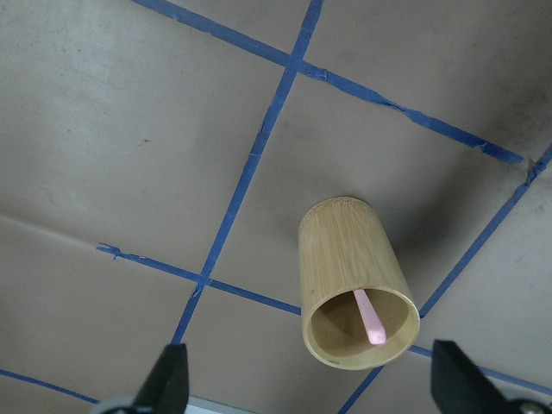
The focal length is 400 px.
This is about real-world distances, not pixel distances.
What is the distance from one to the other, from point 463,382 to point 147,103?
0.304 metres

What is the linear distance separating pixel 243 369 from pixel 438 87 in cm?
38.2

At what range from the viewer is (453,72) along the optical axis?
1.037 feet

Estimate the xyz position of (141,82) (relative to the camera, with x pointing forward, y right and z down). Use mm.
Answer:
(325, -114, -100)

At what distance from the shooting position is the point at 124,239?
40.0 centimetres

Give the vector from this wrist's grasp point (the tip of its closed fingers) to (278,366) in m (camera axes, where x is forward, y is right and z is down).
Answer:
(0.326, -0.014, 0.138)

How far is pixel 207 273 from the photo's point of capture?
1.373 ft

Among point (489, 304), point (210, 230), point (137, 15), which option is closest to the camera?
point (137, 15)

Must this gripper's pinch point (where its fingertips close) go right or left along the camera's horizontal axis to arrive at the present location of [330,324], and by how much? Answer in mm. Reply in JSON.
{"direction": "right", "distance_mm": 30}

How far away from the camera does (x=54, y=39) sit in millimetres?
311

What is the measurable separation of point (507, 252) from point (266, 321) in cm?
26.3

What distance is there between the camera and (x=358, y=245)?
0.991ft

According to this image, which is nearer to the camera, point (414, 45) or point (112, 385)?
point (414, 45)

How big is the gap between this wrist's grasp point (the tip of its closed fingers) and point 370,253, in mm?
147

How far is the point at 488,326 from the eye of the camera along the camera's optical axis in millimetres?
446

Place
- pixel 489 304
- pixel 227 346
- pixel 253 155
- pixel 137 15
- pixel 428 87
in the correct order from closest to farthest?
pixel 137 15, pixel 428 87, pixel 253 155, pixel 489 304, pixel 227 346

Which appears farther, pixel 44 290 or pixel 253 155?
pixel 44 290

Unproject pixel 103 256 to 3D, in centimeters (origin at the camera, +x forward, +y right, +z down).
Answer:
(41.1, -18.3, 5.4)

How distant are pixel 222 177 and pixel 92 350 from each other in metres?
0.289

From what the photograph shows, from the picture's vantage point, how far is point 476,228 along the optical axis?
1.265 ft

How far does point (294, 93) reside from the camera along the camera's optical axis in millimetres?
327

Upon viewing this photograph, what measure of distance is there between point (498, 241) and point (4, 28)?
0.472 metres

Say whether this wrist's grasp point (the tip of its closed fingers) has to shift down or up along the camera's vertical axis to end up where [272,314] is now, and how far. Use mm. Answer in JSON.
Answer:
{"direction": "down", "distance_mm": 63}

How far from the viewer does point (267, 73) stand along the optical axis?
32.0 cm

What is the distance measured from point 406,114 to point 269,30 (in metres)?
0.131

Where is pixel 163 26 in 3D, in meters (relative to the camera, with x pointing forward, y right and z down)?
(0.304, -0.090, -0.136)
